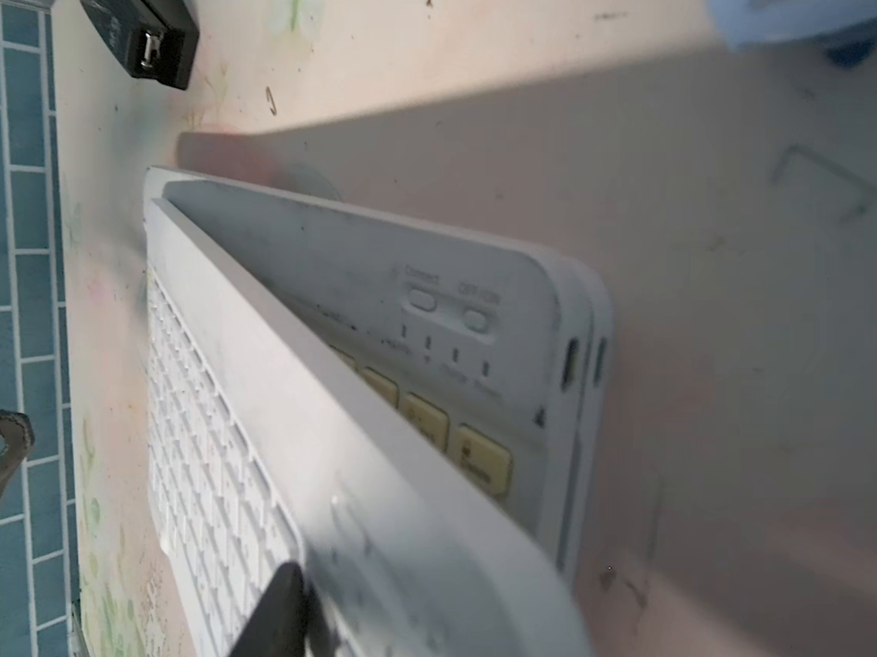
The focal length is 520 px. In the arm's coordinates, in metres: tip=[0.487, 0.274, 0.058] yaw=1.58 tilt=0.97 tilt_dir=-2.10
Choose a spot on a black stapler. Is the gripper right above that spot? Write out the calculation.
Black stapler: at (135, 10)
Where the gripper would land: (520, 516)
Offset right in the image ≈ -0.190 m
Offset up in the image ≈ 0.167 m
Image right, in the arm's axes = (cos(yaw), sin(yaw)) = (cos(1.58), sin(1.58)) = (-0.009, 1.000)
Image up, in the arm's axes = (-sin(yaw), cos(yaw)) = (-1.000, -0.009)
Move = offset right * image right + offset up * image up = -0.190 * (-0.009, 1.000) + 0.167 * (-1.000, -0.009) = (-0.165, -0.192) m
Target = tip + move = (0.487, 0.274) + (-0.165, -0.192) = (0.322, 0.082) m
Distance to move = sqrt((-0.165)^2 + (-0.192)^2) = 0.253 m
Lined up (within 0.02 m)? 0.253 >= 0.02, so no
